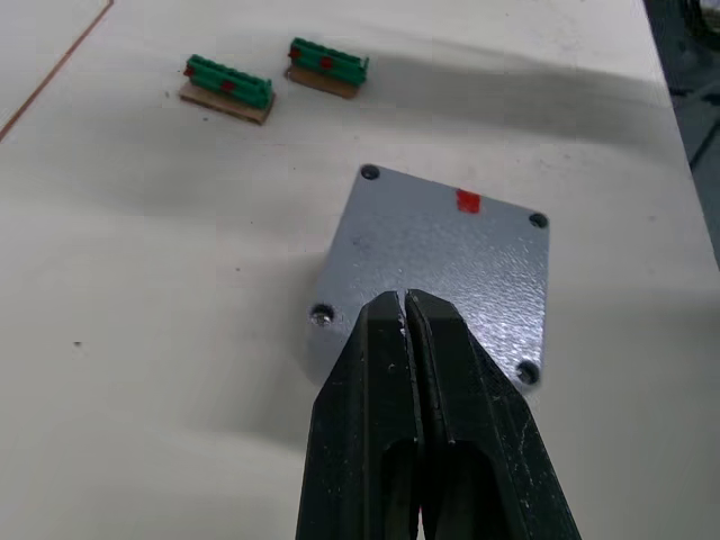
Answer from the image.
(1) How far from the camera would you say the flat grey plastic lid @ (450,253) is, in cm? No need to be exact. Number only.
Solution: 15
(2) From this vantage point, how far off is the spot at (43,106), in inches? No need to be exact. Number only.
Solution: 9
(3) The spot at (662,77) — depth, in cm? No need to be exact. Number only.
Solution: 34
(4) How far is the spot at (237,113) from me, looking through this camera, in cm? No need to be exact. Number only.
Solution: 24
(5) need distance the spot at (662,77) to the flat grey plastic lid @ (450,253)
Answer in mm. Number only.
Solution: 307
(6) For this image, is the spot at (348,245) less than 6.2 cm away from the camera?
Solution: no
